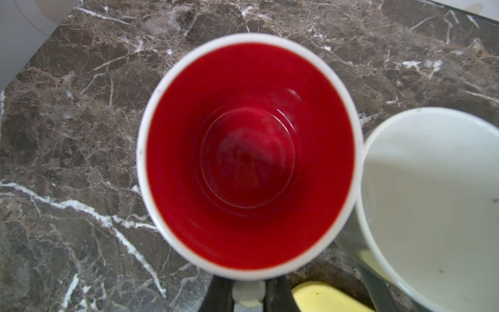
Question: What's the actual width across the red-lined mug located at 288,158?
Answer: Something like 8.2 centimetres.

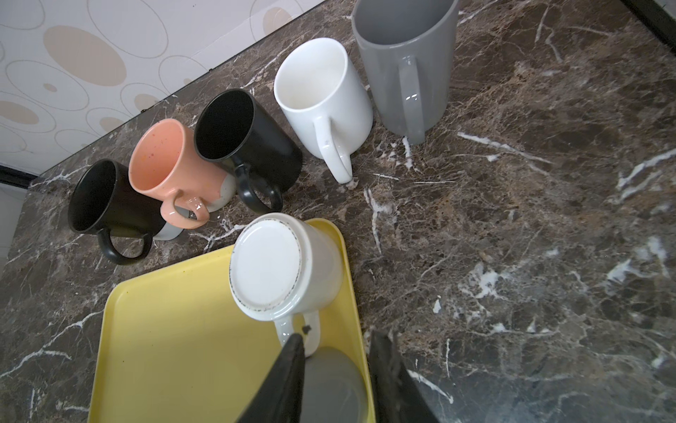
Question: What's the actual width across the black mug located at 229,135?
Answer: Something like 7.1 centimetres.

